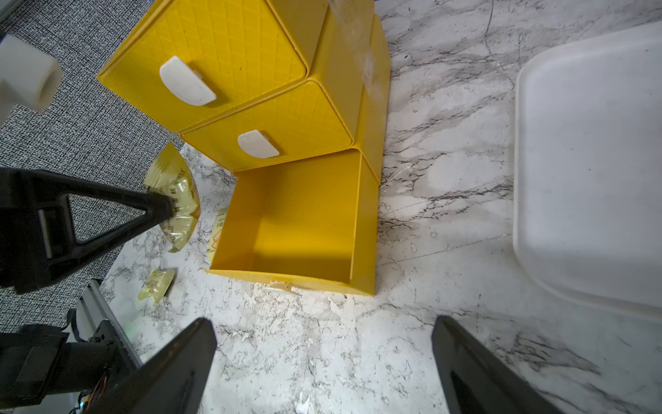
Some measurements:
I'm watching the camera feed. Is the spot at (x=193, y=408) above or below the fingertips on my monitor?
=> below
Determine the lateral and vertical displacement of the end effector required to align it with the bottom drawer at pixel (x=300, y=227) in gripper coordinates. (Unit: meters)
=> 0.032 m to the left / 0.081 m down
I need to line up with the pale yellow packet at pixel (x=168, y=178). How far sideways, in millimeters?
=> 127 mm to the left
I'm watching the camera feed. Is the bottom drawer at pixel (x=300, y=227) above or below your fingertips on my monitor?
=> above
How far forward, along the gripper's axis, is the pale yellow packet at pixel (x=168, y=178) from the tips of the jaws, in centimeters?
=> 11.4 cm
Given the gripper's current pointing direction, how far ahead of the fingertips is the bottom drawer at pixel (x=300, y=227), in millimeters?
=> 201 mm
